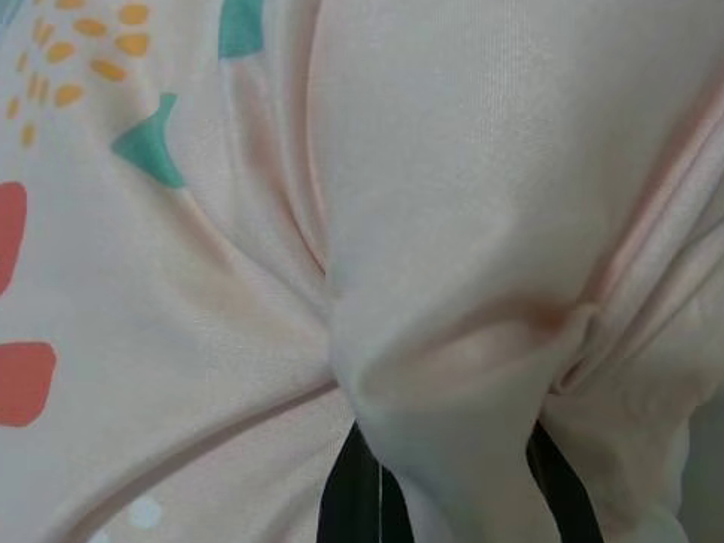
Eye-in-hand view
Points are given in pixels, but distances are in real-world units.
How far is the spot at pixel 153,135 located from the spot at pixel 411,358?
That's roughly 0.089 m.
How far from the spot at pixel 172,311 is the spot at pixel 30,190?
Roughly 0.061 m in a straight line.
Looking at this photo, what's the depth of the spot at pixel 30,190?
Somewhere near 0.146 m.
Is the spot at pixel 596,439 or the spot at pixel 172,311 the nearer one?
It's the spot at pixel 596,439.
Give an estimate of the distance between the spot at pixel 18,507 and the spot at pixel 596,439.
0.109 m
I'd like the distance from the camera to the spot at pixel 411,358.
That's 0.065 m.
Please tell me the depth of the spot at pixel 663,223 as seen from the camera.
Close to 0.080 m.
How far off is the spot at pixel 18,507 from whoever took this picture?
Around 0.118 m.
